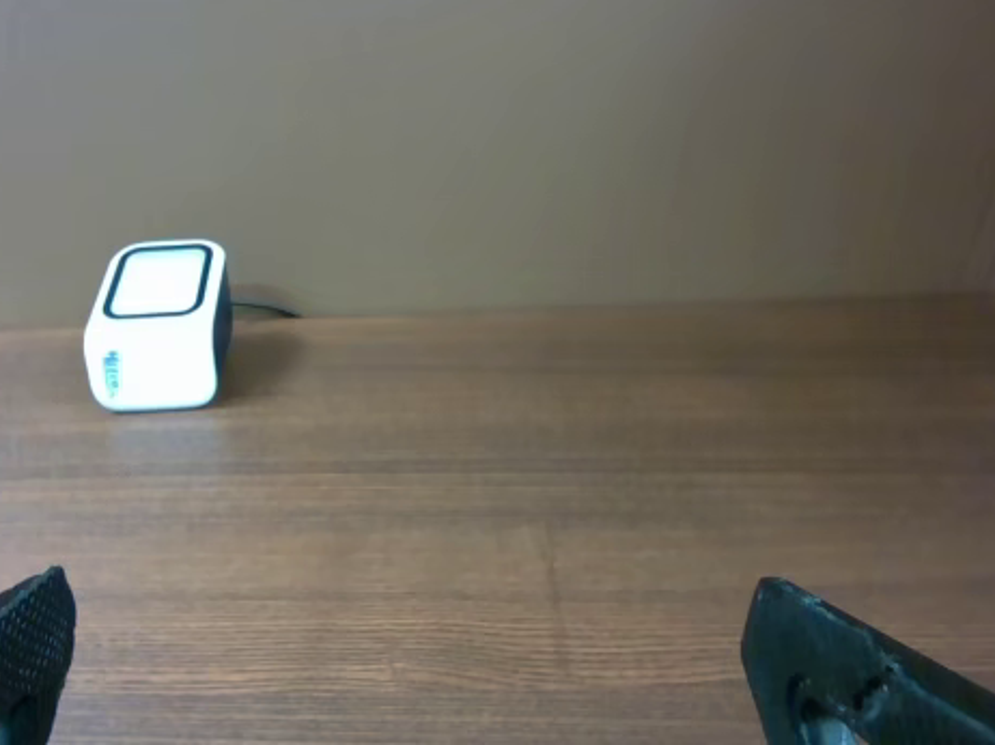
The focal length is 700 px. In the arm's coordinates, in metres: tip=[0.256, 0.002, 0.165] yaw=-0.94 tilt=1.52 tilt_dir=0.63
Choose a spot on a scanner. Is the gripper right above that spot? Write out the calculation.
Scanner: pixel (158, 324)
Where the gripper would land: below the picture
Gap right in the picture ≈ -0.179 m
Gap up in the picture ≈ 0.367 m
Picture right, in the arm's axes = (cos(yaw), sin(yaw)) = (cos(-0.94), sin(-0.94)) = (0.590, -0.808)
Picture up, in the arm's axes = (-sin(yaw), cos(yaw)) = (0.808, 0.590)
Move = gap right · picture right + gap up · picture up = -0.179 · (0.590, -0.808) + 0.367 · (0.808, 0.590) = (0.191, 0.361) m
New position = tip + move = (0.256, 0.002) + (0.191, 0.361) = (0.447, 0.363) m
Length of the move = √(0.191² + 0.361²) = 0.408 m
Lined up (within 0.02 m)? 0.408 ≥ 0.02, so no
